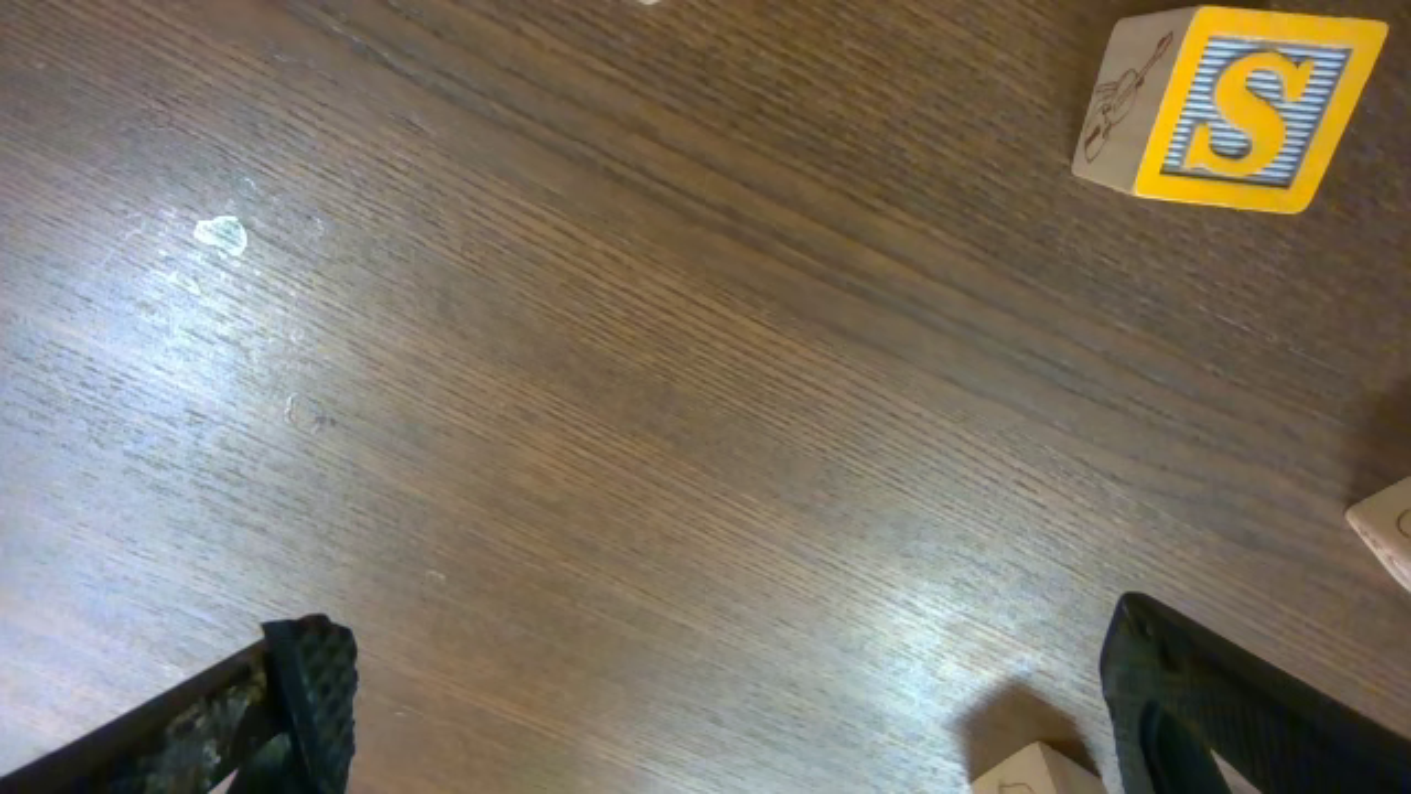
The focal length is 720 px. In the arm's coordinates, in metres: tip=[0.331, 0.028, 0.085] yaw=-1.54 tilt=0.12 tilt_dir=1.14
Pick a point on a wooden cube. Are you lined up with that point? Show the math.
Wooden cube: pixel (1379, 517)
Spot straight below the gripper: (744, 386)
Error right in the picture ≈ 0.155 m
Error up in the picture ≈ -0.024 m
Picture right, in the arm's axes = (cos(yaw), sin(yaw)) = (cos(-1.54), sin(-1.54)) = (0.031, -1.000)
Picture up, in the arm's axes = (-sin(yaw), cos(yaw)) = (1.000, 0.031)
Move = error right × picture right + error up × picture up = 0.155 × (0.031, -1.000) + (-0.024) × (1.000, 0.031) = (-0.019, -0.156) m
Target = tip + move = (0.331, 0.028) + (-0.019, -0.156) = (0.312, -0.128) m
Distance to move = √((-0.019)² + (-0.156)²) = 0.157 m
Lined up (within 0.02 m)? 0.157 ≥ 0.02, so no
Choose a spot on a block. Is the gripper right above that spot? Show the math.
Block: pixel (1226, 91)
Spot straight below the gripper: (744, 386)
Error right in the picture ≈ 0.079 m
Error up in the picture ≈ 0.071 m
Picture right, in the arm's axes = (cos(yaw), sin(yaw)) = (cos(-1.54), sin(-1.54)) = (0.031, -1.000)
Picture up, in the arm's axes = (-sin(yaw), cos(yaw)) = (1.000, 0.031)
Move = error right × picture right + error up × picture up = 0.079 × (0.031, -1.000) + 0.071 × (1.000, 0.031) = (0.073, -0.077) m
Target = tip + move = (0.331, 0.028) + (0.073, -0.077) = (0.404, -0.049) m
Distance to move = √(0.073² + (-0.077)²) = 0.106 m
Lined up (within 0.02 m)? 0.106 ≥ 0.02, so no
